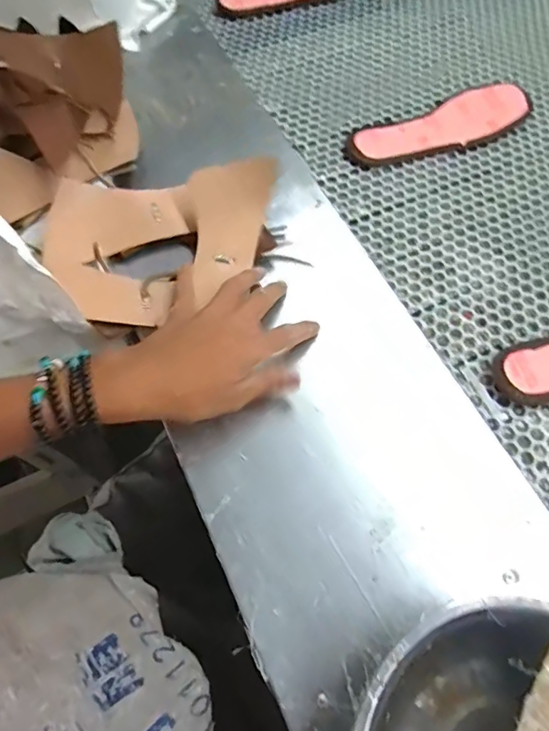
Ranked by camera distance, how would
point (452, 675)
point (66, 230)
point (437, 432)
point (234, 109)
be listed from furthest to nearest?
point (234, 109), point (66, 230), point (437, 432), point (452, 675)

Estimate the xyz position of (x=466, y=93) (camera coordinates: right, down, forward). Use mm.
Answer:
(247, -350, 639)

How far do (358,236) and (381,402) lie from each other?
20.1cm

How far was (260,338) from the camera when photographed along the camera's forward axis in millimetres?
396

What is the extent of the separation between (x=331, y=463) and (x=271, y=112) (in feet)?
1.487

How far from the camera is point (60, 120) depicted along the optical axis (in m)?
0.520

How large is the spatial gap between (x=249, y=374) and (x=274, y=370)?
0.026 metres

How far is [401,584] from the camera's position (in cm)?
36.2

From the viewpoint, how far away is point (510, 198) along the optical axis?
56.9 centimetres

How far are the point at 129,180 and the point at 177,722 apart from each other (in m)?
0.492

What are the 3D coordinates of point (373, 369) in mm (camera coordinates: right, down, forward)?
(91, 4, 457)

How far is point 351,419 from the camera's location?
0.426 m

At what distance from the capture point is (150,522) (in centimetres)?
50.8

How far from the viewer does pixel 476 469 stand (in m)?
0.416

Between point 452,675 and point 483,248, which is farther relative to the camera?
point 483,248

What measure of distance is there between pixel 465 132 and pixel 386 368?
34.5 centimetres

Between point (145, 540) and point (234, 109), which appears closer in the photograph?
point (145, 540)

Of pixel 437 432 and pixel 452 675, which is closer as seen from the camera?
pixel 452 675

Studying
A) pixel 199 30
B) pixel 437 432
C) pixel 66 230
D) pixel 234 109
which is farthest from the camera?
pixel 199 30

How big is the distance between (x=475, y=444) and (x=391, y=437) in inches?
2.91

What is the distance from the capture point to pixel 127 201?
49.1 cm

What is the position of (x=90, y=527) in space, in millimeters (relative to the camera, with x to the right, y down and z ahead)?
(-187, 165, 505)

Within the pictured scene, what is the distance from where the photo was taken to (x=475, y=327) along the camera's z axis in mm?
490
